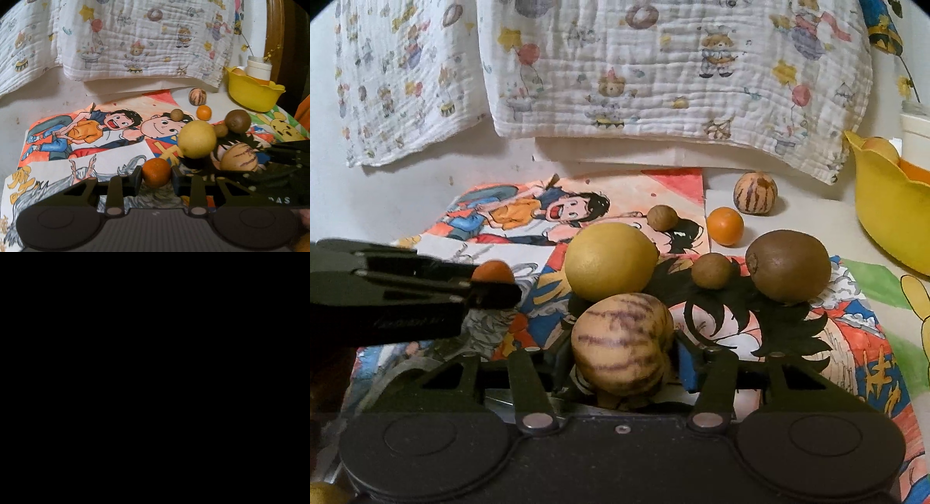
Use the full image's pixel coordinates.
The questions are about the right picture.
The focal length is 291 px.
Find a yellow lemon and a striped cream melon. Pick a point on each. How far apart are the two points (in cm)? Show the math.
Yellow lemon: at (610, 261), depth ≈ 17.9 cm
Striped cream melon: at (621, 348), depth ≈ 11.2 cm
Difference in the image plane ≈ 3.6 cm
Depth difference = 17.9 - 11.2 = 6.7 cm
Distance = √(difference in the image plane² + depth difference²) = √(3.6² + 6.7²) = 7.6 cm
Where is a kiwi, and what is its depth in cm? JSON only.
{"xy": [788, 266], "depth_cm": 16.5}
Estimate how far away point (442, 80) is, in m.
0.286
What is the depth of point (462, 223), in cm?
32.8
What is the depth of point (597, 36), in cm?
24.3
